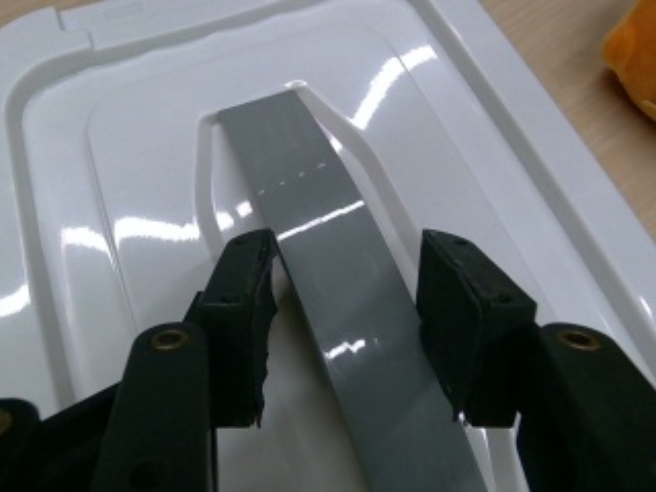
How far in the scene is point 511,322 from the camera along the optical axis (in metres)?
0.08

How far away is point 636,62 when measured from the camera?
274 mm

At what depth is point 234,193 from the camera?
0.591 feet

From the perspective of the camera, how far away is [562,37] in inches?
13.04

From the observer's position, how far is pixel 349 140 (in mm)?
195

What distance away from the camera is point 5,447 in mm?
51

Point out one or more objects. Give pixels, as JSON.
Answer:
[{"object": "white lid", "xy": [78, 206]}]

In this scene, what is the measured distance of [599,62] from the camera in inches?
12.82

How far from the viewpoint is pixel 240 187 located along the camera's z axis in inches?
7.13
